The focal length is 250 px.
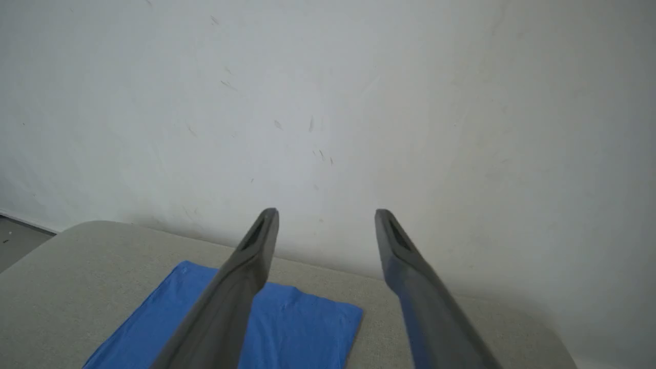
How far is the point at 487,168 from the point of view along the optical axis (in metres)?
0.36

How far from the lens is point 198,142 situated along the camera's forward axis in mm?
503

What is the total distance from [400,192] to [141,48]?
50.9 cm

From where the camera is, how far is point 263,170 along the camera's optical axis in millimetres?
491

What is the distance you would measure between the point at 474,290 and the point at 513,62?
408 millimetres

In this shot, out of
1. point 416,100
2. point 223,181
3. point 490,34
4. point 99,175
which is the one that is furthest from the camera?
point 99,175

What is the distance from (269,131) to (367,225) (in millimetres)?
251

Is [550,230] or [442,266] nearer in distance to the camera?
[550,230]

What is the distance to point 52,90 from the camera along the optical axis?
0.56m

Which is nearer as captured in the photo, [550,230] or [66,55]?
[550,230]

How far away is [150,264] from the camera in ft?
1.54

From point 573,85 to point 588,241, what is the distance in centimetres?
25.1

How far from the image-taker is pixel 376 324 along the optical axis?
1.304 ft

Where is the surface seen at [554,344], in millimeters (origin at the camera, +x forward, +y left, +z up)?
(352, -338, -210)

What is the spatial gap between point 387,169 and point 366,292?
224 millimetres

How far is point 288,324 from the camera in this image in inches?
15.68

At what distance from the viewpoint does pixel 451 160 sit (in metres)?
0.37

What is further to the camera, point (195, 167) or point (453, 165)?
point (195, 167)

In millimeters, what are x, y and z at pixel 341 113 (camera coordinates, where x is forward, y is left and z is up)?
(377, -21, 136)

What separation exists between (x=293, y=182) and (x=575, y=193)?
1.446 ft

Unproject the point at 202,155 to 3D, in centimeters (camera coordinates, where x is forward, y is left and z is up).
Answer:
(52.0, 25.9, 10.1)

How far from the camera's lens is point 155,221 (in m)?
0.73

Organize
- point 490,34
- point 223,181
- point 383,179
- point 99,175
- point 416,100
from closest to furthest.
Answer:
1. point 490,34
2. point 416,100
3. point 383,179
4. point 223,181
5. point 99,175
